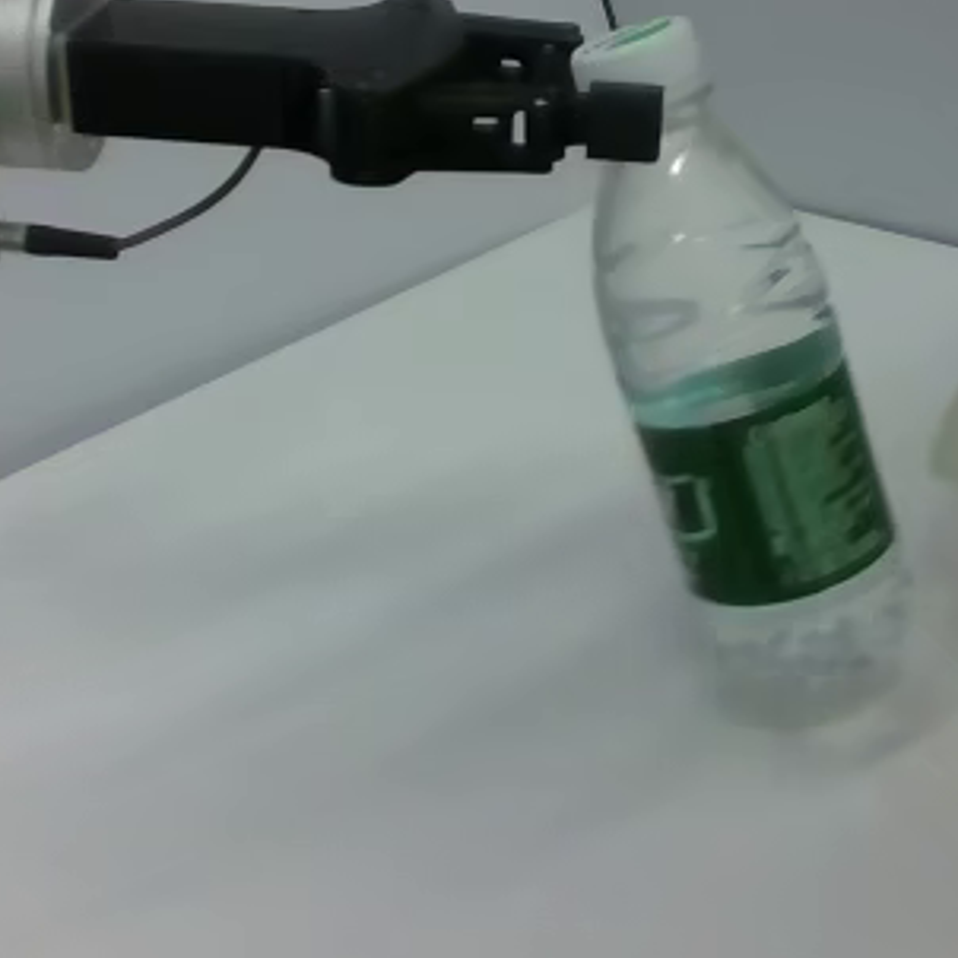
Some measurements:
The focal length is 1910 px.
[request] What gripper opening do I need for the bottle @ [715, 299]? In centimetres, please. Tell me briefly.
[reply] From the image, the width of the bottle @ [715, 299] is estimated at 5.8 centimetres.
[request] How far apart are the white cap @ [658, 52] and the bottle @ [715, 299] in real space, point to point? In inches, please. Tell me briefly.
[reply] The distance separating the white cap @ [658, 52] and the bottle @ [715, 299] is roughly 2.5 inches.
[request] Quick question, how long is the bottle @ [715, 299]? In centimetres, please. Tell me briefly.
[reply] Lengthwise, the bottle @ [715, 299] comes in at around 20.0 centimetres.
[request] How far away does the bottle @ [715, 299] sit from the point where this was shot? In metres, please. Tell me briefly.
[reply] The bottle @ [715, 299] is at a depth of 0.489 metres.
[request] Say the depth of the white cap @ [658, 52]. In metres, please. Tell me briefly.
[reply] The white cap @ [658, 52] appears at a camera distance of 0.478 metres.
